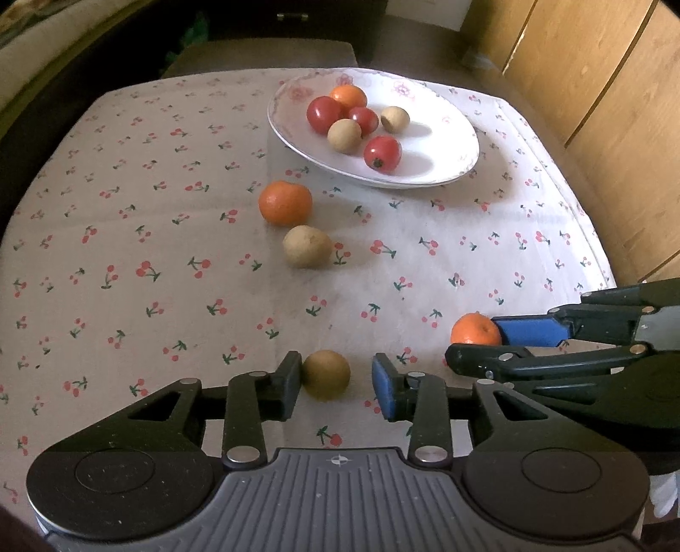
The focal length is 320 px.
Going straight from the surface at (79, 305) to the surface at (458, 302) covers 26.3 cm.
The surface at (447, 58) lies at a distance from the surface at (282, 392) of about 147.3 cm.
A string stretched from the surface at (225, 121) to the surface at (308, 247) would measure 18.5 cm.
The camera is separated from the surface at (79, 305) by 16.2 cm.
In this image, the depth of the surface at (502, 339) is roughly 18.4 cm.
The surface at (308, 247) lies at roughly 18.5 cm from the camera.
